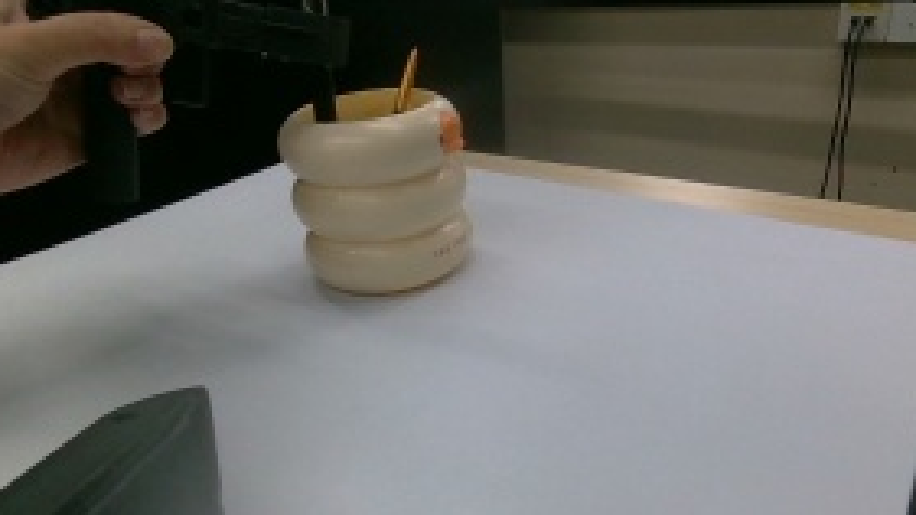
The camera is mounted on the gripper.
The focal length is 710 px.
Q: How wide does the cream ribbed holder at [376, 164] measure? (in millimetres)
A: Approximately 95 millimetres
